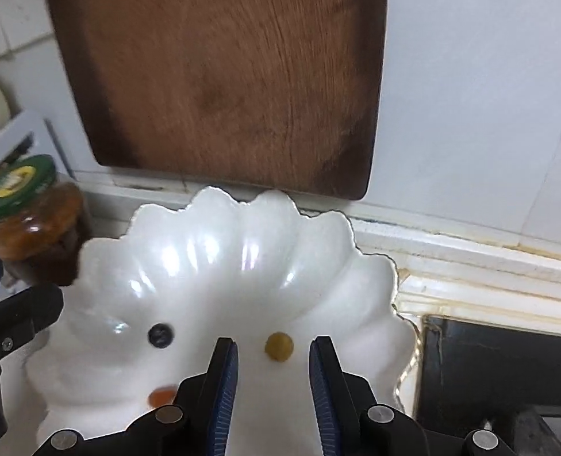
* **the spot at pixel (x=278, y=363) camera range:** 10 in
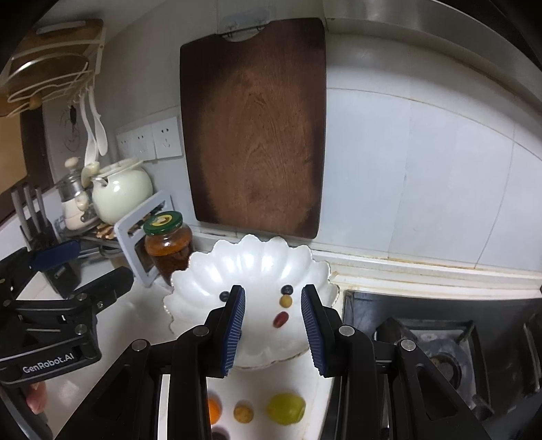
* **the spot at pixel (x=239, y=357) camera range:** 10 in
